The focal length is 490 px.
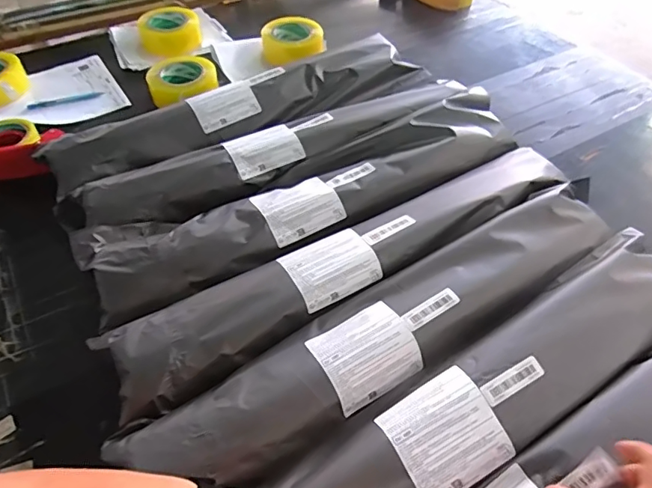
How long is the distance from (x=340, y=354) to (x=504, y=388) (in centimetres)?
15.9

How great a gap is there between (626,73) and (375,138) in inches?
24.43

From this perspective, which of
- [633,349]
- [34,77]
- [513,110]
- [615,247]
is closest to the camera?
[633,349]

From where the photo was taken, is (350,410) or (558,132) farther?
(558,132)

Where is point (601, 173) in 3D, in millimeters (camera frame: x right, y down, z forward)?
(448, -115, 795)

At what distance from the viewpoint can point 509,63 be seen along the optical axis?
100.0 centimetres

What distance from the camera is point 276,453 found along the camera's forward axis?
1.499 ft

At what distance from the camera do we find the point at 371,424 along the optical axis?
1.511 feet

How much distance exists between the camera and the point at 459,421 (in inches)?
17.74

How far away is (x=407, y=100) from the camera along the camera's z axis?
76.2 centimetres

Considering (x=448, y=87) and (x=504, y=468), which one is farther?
(x=448, y=87)

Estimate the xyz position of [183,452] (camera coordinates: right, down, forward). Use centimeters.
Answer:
(-12.5, 18.2, 43.2)

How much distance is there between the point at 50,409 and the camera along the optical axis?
1.825 feet

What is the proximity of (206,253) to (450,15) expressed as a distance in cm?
91.2

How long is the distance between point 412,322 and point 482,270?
113mm

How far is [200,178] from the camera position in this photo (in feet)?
2.201

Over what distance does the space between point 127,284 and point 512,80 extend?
0.807m

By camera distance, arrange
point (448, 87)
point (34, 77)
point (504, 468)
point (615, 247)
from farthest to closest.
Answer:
point (34, 77)
point (448, 87)
point (615, 247)
point (504, 468)

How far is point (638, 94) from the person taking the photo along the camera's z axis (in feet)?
3.051

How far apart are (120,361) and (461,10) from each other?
1078mm

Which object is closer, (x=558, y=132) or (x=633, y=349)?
(x=633, y=349)

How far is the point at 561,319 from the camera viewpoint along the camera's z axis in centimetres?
51.5

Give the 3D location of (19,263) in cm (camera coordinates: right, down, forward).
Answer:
(-42.7, 2.7, 68.1)
